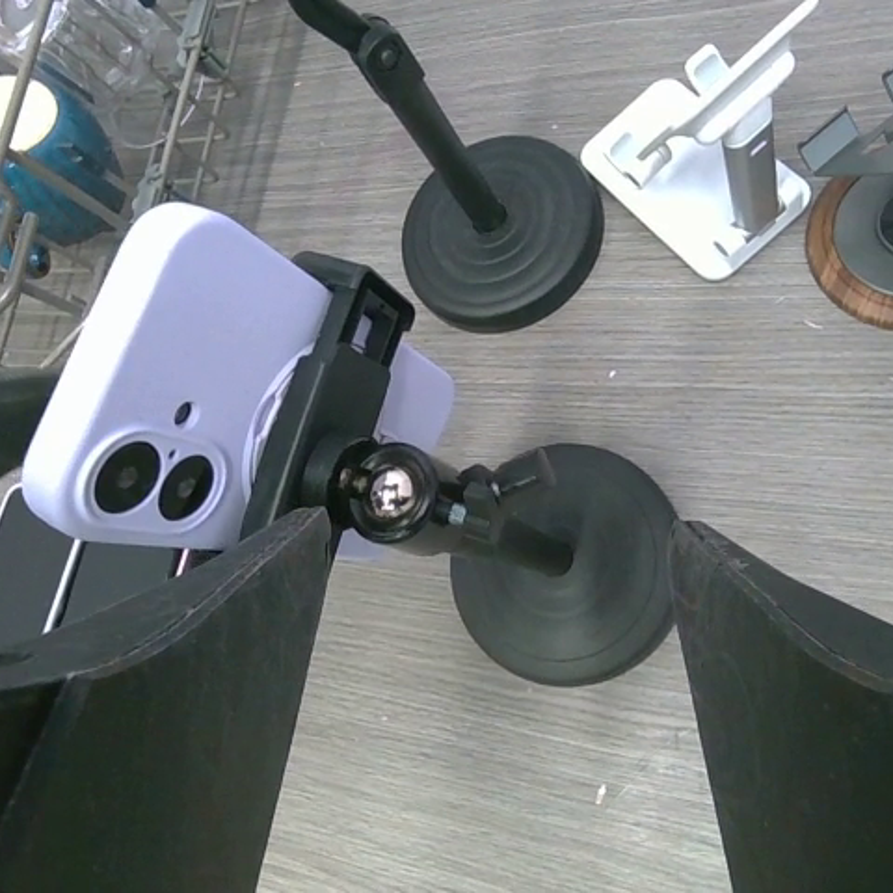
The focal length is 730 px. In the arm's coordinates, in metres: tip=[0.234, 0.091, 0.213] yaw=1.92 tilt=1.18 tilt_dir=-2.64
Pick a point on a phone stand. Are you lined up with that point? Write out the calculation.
Phone stand: pixel (562, 568)
Spot straight below the gripper: (644, 598)
Offset right in the picture ≈ -0.033 m
Offset up in the picture ≈ 0.013 m
Picture right, in the arm's axes = (cos(yaw), sin(yaw)) = (cos(1.92), sin(1.92)) = (-0.342, 0.940)
Picture up, in the arm's axes = (-sin(yaw), cos(yaw)) = (-0.940, -0.342)
Move = offset right × picture right + offset up × picture up = -0.033 × (-0.342, 0.940) + 0.013 × (-0.940, -0.342) = (-0.001, -0.035) m
Target = tip + move = (0.234, 0.091) + (-0.001, -0.035) = (0.233, 0.056) m
Distance to move = √((-0.001)² + (-0.035)²) = 0.035 m
Lined up (within 0.02 m)? 0.035 ≥ 0.02, so no
